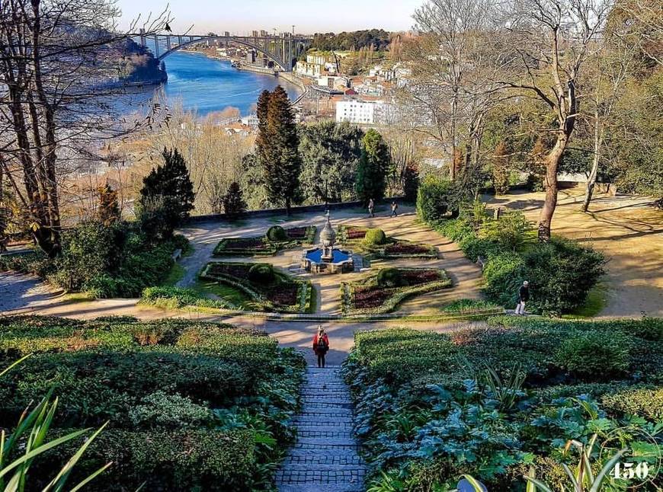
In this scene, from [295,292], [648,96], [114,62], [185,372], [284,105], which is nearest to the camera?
[185,372]

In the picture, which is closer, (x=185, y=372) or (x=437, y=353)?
(x=185, y=372)

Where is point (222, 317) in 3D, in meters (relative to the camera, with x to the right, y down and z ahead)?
(-3.08, 2.04, 14.63)

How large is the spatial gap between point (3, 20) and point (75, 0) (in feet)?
11.5

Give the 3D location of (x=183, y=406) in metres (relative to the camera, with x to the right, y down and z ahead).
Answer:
(-1.72, 1.87, 6.01)

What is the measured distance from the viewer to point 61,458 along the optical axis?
439 centimetres

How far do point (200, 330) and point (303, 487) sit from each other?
633cm

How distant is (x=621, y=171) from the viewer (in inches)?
1008

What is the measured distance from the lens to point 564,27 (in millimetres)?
17547

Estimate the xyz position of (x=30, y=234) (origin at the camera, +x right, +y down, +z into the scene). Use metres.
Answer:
(-11.11, -0.41, 19.09)

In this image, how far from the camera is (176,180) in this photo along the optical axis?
76.7 feet

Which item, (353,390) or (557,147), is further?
(557,147)

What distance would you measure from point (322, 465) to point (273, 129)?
22.8 metres

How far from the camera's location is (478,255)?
20.2m

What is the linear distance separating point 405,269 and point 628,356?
462 inches

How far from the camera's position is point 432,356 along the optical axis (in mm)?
8609

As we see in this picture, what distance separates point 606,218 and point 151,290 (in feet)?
68.0

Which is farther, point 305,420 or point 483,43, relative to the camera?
point 483,43

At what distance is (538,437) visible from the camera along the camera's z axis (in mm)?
5062

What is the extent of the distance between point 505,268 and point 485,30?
13326 millimetres

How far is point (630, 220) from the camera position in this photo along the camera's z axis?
78.7 feet

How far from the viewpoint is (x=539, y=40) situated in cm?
1806

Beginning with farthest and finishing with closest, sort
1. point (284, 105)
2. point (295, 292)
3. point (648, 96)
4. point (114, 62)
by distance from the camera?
1. point (284, 105)
2. point (648, 96)
3. point (295, 292)
4. point (114, 62)
